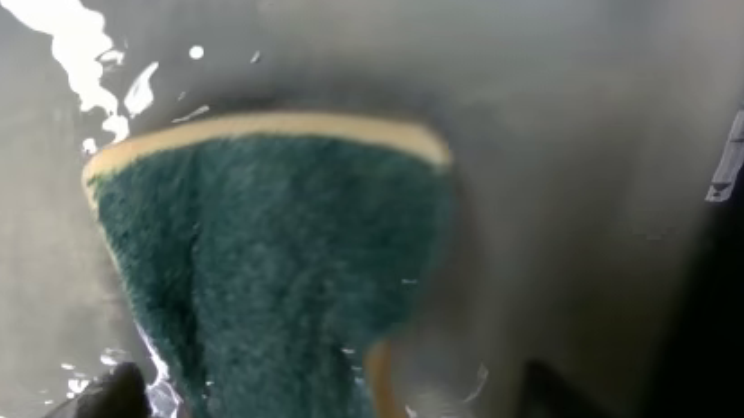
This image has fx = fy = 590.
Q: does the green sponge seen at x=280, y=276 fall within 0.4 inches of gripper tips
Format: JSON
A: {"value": false}
